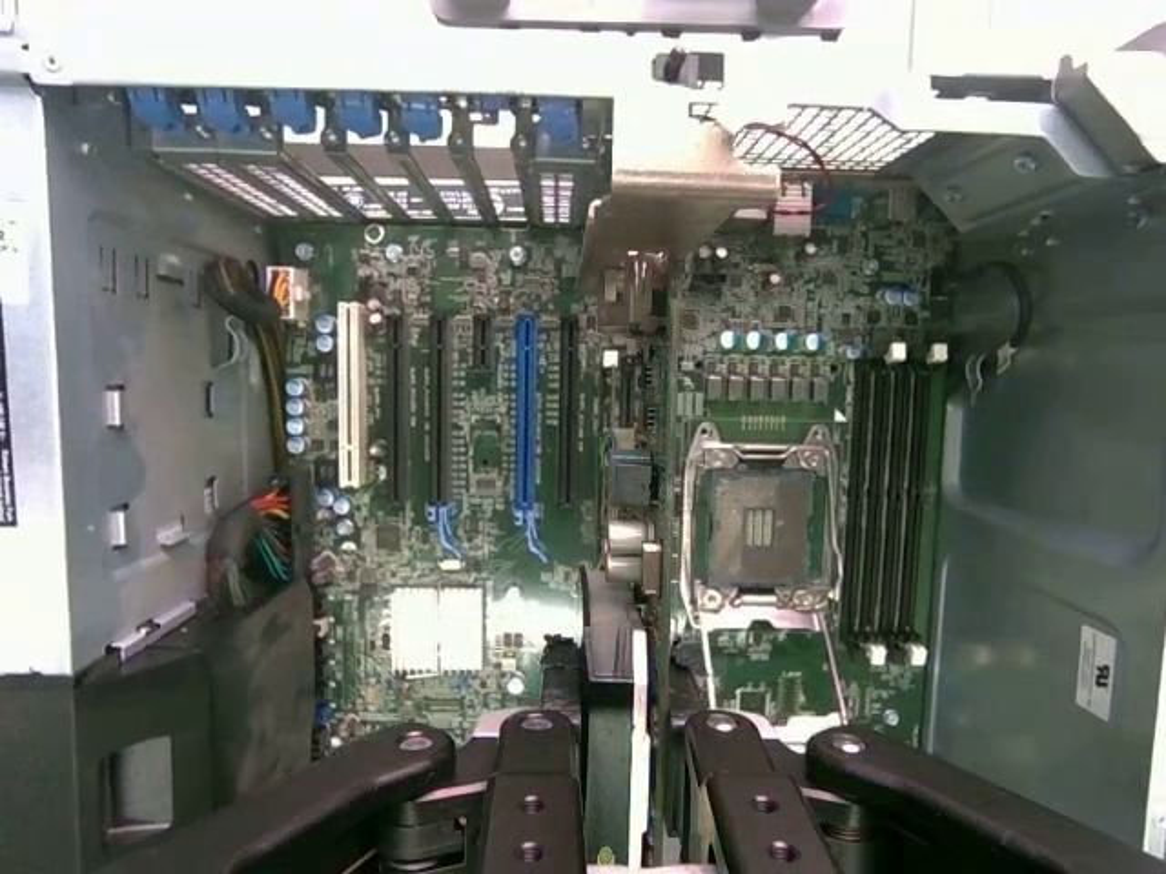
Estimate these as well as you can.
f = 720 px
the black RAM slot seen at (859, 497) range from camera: 14 in.
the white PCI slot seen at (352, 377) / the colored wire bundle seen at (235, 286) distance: 3 in.
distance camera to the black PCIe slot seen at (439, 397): 14 in.
